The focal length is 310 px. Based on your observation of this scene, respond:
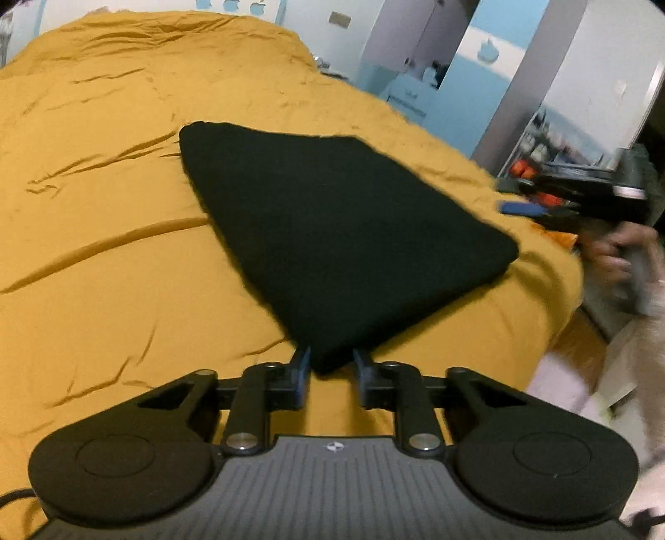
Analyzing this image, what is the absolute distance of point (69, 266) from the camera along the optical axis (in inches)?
7.25

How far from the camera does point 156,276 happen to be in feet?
0.656

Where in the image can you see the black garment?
[333, 233]

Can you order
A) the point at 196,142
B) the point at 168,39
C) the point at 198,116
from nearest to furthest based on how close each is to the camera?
the point at 196,142 → the point at 198,116 → the point at 168,39

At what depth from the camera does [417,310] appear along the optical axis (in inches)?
8.82

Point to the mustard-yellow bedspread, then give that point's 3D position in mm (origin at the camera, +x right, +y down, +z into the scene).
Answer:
(116, 233), at (-194, -38, 225)

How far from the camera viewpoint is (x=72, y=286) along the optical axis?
167 millimetres

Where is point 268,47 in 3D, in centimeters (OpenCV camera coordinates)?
(-33.6, -115.4, 122.4)

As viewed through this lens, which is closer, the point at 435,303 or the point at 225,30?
the point at 435,303

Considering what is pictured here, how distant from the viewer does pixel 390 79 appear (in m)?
1.890

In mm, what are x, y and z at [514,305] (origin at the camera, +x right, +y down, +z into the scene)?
(196, 32, 298)

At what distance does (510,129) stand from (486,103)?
1.023 ft

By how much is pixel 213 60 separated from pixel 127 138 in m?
0.905

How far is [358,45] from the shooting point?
190.5 cm

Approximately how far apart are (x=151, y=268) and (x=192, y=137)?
0.225 metres

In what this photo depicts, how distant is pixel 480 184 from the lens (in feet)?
1.962

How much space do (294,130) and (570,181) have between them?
1.472 feet

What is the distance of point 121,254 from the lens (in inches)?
8.02

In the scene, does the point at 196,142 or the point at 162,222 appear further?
the point at 196,142
